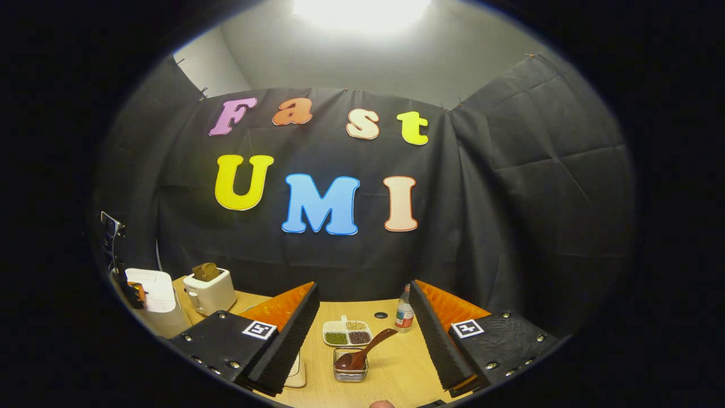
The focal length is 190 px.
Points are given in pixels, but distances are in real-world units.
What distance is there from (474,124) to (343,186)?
0.908 meters

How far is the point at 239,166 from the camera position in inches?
28.66

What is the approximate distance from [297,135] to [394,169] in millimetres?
547

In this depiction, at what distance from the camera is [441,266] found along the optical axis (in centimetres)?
79.2

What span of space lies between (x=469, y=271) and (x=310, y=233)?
2.507 ft

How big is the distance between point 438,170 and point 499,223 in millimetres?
468

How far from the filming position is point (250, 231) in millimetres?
716

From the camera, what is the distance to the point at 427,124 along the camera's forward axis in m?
1.033

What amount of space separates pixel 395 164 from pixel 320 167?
0.380 meters

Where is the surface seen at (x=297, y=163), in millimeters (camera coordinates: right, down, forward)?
(-317, -238, 804)

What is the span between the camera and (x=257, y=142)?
0.766m

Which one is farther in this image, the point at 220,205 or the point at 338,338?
the point at 220,205

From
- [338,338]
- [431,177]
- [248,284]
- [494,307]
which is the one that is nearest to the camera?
[338,338]

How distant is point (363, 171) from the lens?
2.836ft

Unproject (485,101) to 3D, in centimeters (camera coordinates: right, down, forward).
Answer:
(75.9, -75.4, 74.3)

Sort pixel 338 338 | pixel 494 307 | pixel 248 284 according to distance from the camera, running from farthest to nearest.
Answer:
pixel 248 284
pixel 494 307
pixel 338 338

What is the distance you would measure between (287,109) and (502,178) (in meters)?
1.200

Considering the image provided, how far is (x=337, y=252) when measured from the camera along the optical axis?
0.782 m

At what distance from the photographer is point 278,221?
29.60 inches

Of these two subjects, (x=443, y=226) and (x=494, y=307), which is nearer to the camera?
(x=494, y=307)

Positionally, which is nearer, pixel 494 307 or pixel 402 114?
pixel 494 307

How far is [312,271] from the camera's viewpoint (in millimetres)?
748

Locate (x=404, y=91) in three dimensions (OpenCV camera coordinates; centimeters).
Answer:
(35.4, -115.6, 125.7)
